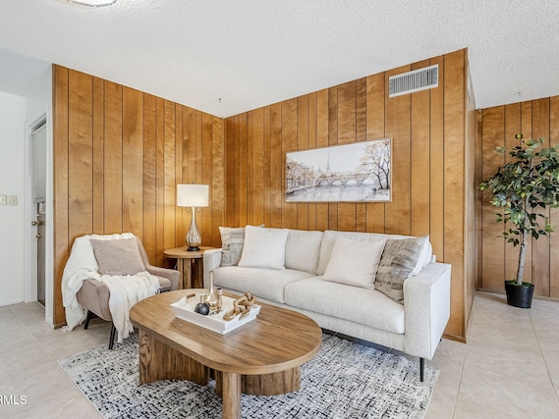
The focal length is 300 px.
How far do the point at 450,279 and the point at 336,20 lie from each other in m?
2.23

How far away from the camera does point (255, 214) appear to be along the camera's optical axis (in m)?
3.95

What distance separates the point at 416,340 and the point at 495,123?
3.37 metres

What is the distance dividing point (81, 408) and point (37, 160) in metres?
2.84

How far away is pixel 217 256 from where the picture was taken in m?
3.25

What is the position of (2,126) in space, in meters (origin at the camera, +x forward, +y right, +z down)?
(3.27, -3.13, -0.94)

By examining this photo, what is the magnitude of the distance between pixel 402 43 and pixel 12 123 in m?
4.19

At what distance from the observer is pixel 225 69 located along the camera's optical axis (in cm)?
287

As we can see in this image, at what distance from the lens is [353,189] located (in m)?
3.13

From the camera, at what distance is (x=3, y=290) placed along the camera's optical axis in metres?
3.25

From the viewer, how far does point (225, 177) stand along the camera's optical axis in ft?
14.1

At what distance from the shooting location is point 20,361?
81.2 inches

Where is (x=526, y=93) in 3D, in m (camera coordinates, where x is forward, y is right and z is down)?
(3.48, 2.80, -1.32)

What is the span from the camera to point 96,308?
233 centimetres

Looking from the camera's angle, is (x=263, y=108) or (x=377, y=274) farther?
(x=263, y=108)

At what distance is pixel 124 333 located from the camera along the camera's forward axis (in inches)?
90.9

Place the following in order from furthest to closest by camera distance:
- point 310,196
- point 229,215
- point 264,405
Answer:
point 229,215, point 310,196, point 264,405

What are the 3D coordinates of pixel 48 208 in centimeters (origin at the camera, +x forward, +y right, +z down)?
(277, -220, -1)

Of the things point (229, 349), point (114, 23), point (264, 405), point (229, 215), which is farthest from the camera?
point (229, 215)

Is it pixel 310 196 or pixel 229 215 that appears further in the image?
pixel 229 215

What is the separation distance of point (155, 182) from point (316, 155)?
6.32 feet

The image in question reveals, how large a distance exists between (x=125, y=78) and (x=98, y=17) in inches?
41.7

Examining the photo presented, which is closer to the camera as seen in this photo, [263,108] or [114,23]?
[114,23]
